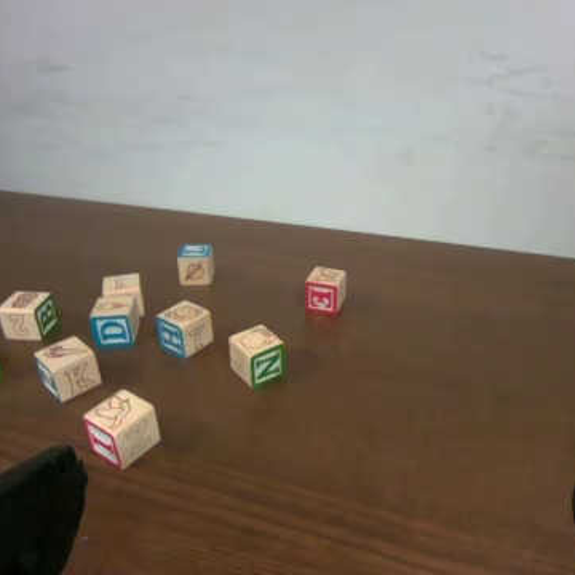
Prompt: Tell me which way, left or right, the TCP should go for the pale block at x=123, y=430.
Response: left

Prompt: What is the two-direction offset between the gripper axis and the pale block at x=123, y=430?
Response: left 11.9 centimetres / down 13.0 centimetres

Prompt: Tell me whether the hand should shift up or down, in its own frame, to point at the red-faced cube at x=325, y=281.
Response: down

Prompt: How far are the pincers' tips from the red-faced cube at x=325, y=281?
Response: 37.0 centimetres

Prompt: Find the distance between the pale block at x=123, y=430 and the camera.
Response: 30.1 centimetres

